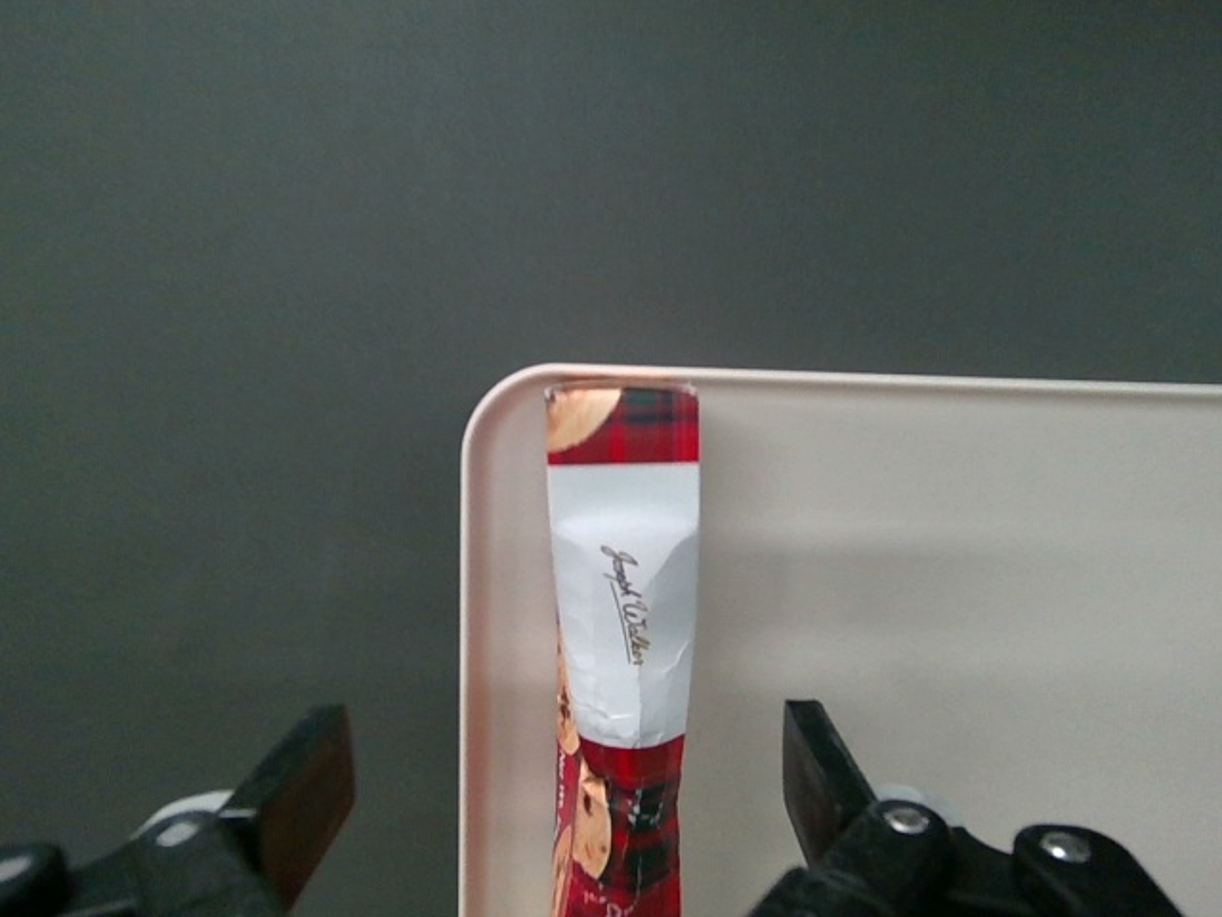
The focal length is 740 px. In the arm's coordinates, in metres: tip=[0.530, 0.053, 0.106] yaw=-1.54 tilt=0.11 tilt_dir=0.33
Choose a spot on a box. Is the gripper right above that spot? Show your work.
Box: at (627, 572)
Going straight down, the gripper lands at: (574, 658)
Gap right in the image ≈ 0.015 m
Gap up in the image ≈ 0.024 m
Image right, in the arm's axes = (cos(yaw), sin(yaw)) = (cos(-1.54), sin(-1.54)) = (0.031, -1.000)
Image up, in the arm's axes = (-sin(yaw), cos(yaw)) = (1.000, 0.031)
Move = gap right × image right + gap up × image up = 0.015 × (0.031, -1.000) + 0.024 × (1.000, 0.031) = (0.024, -0.014) m
Target = tip + move = (0.530, 0.053) + (0.024, -0.014) = (0.554, 0.039) m
Distance to move = √(0.024² + (-0.014)²) = 0.028 m
Lined up (within 0.02 m)? 0.028 ≥ 0.02, so no
